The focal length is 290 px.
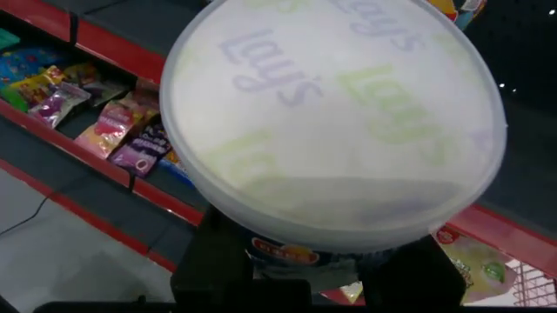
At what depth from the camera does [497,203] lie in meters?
0.337

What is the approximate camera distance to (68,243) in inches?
42.95

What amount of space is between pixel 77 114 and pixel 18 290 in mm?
666

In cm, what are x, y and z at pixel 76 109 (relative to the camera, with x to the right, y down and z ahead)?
(-59.4, -13.8, 84.6)

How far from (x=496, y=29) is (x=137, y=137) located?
2.791 feet

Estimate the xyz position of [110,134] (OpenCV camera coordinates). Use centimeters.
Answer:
(-46.9, -6.3, 80.3)

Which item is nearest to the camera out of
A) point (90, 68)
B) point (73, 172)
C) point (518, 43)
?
point (518, 43)

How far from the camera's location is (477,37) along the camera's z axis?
49.6 cm

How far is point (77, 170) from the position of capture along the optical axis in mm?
1153

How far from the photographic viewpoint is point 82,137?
0.800 m

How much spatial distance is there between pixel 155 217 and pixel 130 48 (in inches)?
32.28

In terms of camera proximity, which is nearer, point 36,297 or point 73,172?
point 36,297

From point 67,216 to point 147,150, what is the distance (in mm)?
651

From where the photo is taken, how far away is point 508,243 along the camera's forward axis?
0.348 metres

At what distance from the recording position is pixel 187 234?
1.069 metres

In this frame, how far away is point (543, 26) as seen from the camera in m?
0.455

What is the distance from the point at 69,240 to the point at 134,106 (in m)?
0.644

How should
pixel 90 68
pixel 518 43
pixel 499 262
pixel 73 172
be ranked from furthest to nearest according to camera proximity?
pixel 73 172 → pixel 90 68 → pixel 499 262 → pixel 518 43

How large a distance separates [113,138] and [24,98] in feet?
1.012

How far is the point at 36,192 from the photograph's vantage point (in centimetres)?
117.8

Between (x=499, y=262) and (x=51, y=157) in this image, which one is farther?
(x=51, y=157)

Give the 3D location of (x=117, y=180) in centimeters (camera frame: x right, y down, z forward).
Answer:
(-43.6, 6.5, 78.4)
